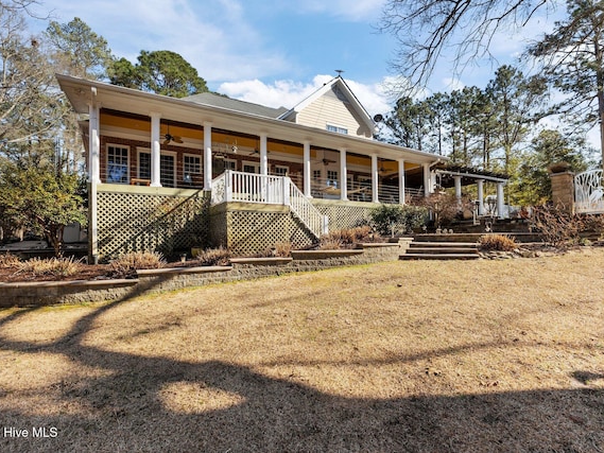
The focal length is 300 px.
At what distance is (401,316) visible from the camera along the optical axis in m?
3.90

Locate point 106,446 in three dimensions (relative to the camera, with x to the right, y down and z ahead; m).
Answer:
(-1.29, 1.45, 1.95)

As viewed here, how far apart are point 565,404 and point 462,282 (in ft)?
10.7

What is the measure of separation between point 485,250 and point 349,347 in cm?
646

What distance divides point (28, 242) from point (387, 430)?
53.6ft

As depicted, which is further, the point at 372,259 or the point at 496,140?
the point at 496,140

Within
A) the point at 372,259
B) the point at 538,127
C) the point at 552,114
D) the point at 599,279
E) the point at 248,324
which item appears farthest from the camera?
the point at 538,127

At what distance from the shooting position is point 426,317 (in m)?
3.82

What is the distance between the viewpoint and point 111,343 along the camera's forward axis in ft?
11.8

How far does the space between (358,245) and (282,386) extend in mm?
5848

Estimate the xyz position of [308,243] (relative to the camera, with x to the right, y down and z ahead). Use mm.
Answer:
(197, 517, 9025)

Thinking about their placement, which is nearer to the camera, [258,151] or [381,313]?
[381,313]

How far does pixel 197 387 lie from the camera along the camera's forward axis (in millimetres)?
2587

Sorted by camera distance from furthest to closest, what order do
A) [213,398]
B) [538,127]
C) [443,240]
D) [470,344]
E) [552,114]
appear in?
[538,127]
[552,114]
[443,240]
[470,344]
[213,398]

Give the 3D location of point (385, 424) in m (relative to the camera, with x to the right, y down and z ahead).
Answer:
(0.58, 1.38, 2.07)

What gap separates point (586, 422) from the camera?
6.46 feet

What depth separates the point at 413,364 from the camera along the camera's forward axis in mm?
2789

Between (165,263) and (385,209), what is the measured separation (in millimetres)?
9103

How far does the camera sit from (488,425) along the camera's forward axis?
200 centimetres

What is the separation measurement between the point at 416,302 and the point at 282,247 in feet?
12.5

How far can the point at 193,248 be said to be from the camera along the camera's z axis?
8.26 meters

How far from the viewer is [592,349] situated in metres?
2.86

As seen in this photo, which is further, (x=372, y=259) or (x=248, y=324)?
(x=372, y=259)
